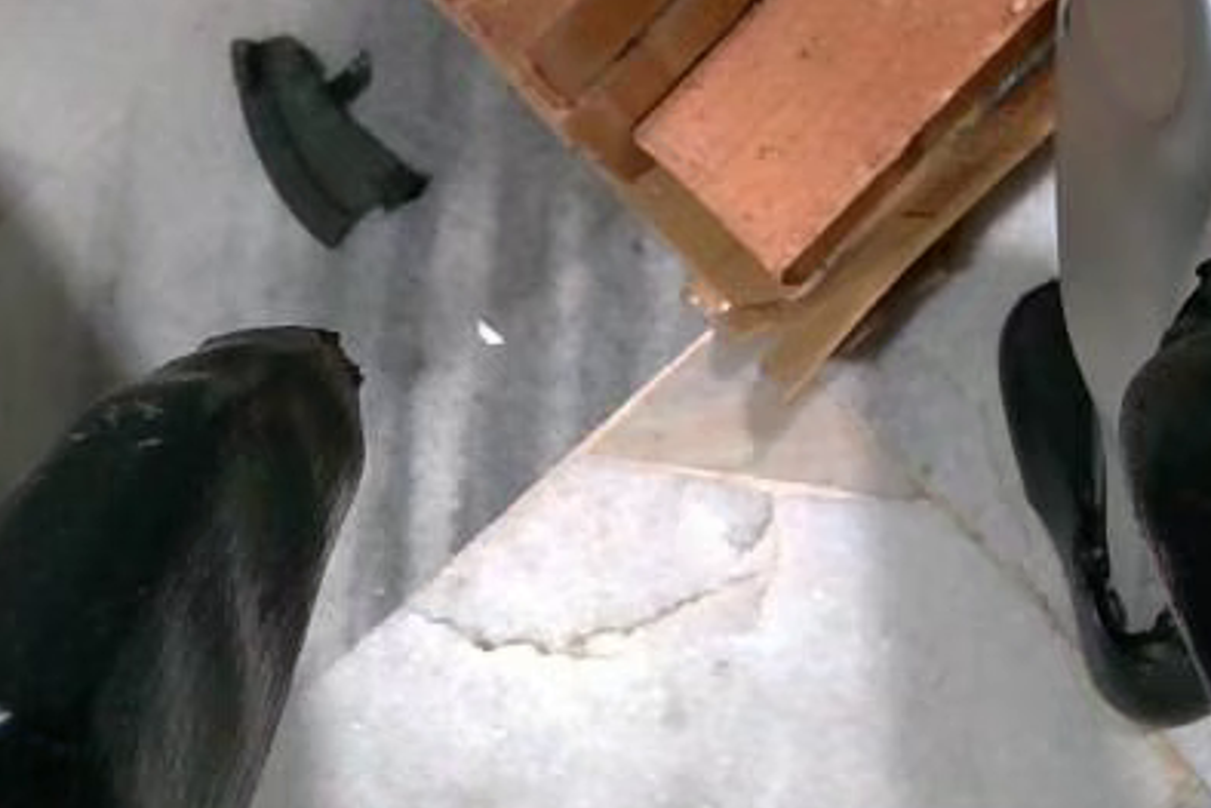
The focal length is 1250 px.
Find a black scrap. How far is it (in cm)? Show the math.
Pixel: (315, 130)
Edges: (278, 37), (367, 215)
Size in the image = √((367 − 278)² + (215 − 37)²) = 199 px
Real size ≈ 11.4 cm
Depth = focal length × real size ÷ size in the image = 1250 × 11.4 ÷ 199 = 71.6 cm
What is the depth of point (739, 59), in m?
0.54
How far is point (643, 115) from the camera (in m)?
0.55
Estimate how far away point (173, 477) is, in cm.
7.1
